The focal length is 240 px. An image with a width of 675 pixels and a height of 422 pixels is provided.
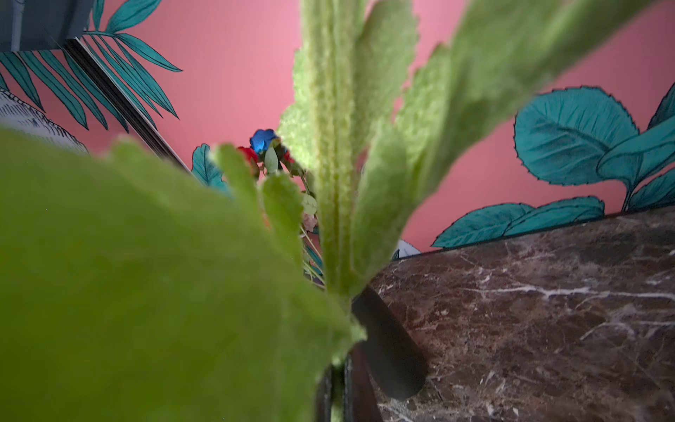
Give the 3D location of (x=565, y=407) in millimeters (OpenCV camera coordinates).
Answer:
(294, 226, 299)

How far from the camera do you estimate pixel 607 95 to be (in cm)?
38.9

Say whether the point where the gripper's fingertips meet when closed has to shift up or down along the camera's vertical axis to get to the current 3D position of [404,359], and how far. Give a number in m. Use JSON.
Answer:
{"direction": "down", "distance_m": 0.162}

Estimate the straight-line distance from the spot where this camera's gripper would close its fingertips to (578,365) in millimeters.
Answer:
426

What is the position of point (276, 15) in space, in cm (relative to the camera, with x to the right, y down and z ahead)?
(-12.0, -39.2, 49.2)

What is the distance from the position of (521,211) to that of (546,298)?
0.200 metres

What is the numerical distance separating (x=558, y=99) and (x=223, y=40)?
2.294 feet

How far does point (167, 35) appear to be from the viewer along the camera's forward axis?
595 mm

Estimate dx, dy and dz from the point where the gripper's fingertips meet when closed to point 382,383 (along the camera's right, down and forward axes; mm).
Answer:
(81, 212, 304)

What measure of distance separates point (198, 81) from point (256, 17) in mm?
245

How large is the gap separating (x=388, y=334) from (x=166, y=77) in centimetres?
82.2

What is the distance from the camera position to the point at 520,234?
1.762ft

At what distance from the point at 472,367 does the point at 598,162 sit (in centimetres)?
42.5

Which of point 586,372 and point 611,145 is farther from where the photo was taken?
point 611,145

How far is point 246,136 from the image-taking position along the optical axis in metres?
0.676

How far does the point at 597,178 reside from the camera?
453 mm

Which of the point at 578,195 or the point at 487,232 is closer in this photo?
the point at 578,195

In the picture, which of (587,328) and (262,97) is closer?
(587,328)

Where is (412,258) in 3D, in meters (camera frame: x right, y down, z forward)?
(0.218, 0.109, 0.658)

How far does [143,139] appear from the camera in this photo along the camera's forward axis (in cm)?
75.6

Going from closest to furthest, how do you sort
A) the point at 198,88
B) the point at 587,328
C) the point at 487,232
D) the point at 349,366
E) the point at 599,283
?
the point at 349,366 → the point at 587,328 → the point at 599,283 → the point at 487,232 → the point at 198,88

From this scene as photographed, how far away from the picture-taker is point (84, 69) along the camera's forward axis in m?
0.673

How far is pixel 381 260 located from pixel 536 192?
609 millimetres

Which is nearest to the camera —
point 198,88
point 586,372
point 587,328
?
point 586,372

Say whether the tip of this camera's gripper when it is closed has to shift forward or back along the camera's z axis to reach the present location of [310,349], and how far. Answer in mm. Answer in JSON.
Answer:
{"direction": "back", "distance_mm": 43}

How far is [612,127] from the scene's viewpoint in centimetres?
40.8

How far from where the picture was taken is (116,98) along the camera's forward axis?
712 mm
